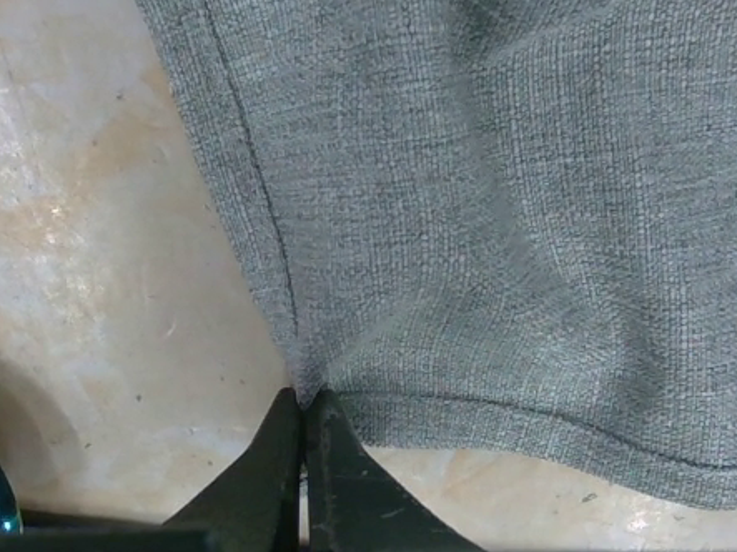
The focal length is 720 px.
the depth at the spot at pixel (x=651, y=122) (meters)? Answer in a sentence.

By my estimate, the spot at pixel (x=651, y=122) is 0.130 m from the camera.

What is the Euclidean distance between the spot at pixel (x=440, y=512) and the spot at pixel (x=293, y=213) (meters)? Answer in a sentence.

As the crow flies, the spot at pixel (x=440, y=512) to the spot at pixel (x=293, y=213) is 0.080 m.

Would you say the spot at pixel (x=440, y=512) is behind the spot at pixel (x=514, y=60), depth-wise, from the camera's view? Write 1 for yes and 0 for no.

1

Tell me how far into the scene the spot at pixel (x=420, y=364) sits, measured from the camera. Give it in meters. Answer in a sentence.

The distance from the camera to the spot at pixel (x=420, y=364) is 0.146 m.

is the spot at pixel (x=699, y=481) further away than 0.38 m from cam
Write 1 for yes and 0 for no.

0

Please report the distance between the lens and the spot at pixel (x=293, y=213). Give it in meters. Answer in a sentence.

The depth at the spot at pixel (x=293, y=213) is 0.132 m.

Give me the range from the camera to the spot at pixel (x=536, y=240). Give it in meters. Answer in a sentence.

Seen from the camera, the spot at pixel (x=536, y=240) lies at a depth of 0.138 m.

